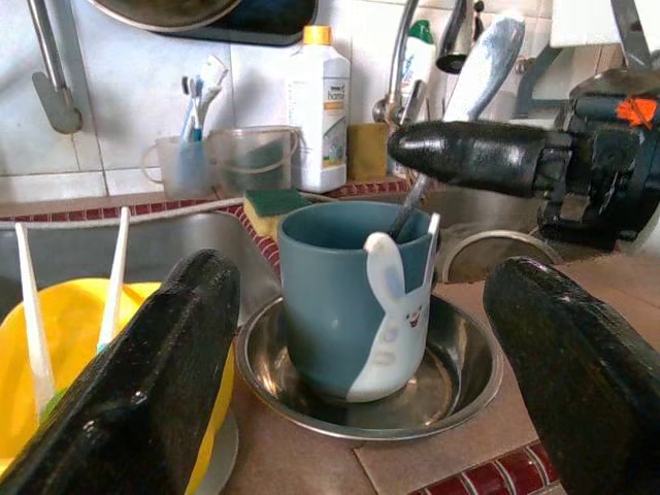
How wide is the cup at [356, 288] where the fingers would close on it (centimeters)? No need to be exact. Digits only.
8
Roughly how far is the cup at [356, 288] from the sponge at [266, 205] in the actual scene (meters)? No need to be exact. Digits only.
0.31
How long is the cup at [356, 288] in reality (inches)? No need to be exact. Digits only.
5
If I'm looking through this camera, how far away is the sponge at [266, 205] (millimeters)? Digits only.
478
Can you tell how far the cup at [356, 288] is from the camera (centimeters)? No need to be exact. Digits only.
19
